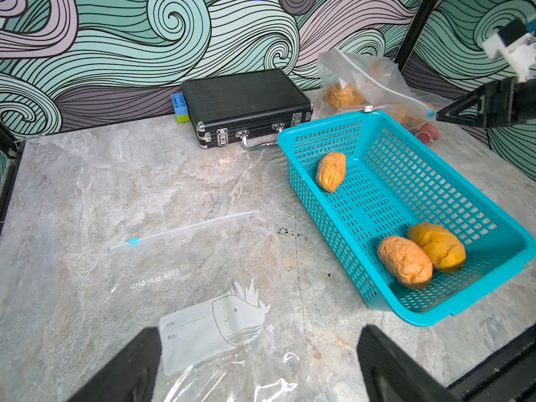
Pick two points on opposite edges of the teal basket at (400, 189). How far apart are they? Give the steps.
Real size ≈ 36.2 cm
Edge pixels: (344, 113), (471, 304)
Size in pixels = √((471 − 344)² + (304 − 113)²) = 229 px
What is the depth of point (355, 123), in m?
0.491
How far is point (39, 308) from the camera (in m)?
0.334
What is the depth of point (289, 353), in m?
0.321
